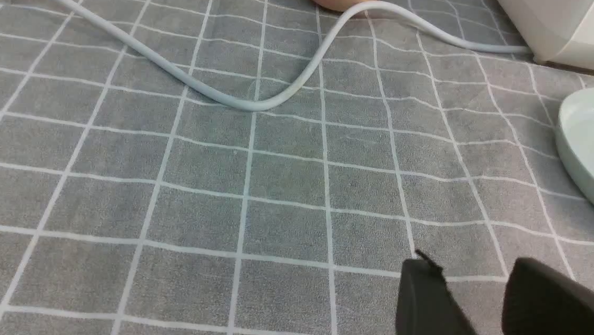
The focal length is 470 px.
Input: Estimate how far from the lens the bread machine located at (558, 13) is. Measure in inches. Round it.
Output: 16 in
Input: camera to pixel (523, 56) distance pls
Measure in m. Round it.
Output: 0.43 m
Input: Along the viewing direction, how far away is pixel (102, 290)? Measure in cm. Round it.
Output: 20 cm
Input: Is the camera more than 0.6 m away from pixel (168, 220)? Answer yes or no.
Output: No
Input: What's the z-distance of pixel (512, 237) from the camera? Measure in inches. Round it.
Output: 11 in
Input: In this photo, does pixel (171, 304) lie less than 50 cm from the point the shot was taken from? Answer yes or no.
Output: Yes
